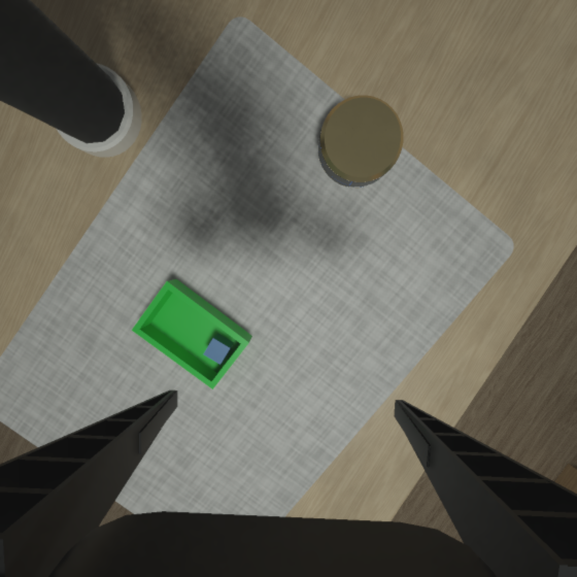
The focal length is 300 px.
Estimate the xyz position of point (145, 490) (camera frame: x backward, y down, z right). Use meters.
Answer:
(-0.392, 0.262, -0.184)

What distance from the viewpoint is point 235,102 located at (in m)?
0.337

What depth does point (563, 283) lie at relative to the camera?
1.174 meters

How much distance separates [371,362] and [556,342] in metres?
1.279

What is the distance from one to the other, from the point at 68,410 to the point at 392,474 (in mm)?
417

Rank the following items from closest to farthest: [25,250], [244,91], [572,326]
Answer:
[244,91] → [25,250] → [572,326]

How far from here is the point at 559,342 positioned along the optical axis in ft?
3.939

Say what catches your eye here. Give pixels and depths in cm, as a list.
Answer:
- can (360, 141): 30.6 cm
- tray (190, 331): 36.4 cm
- cube (218, 348): 34.3 cm

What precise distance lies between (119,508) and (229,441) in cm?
136.6

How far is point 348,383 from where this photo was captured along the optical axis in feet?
1.220

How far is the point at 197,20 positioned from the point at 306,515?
23.76 inches

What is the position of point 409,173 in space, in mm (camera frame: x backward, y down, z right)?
(-343, -130, 137)

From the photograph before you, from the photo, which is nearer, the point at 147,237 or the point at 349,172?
the point at 349,172

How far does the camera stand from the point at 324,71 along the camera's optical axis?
0.333 metres

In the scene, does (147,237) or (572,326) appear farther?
(572,326)

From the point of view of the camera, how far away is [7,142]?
347 millimetres

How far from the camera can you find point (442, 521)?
1.296 meters

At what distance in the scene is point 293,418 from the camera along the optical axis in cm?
37.8
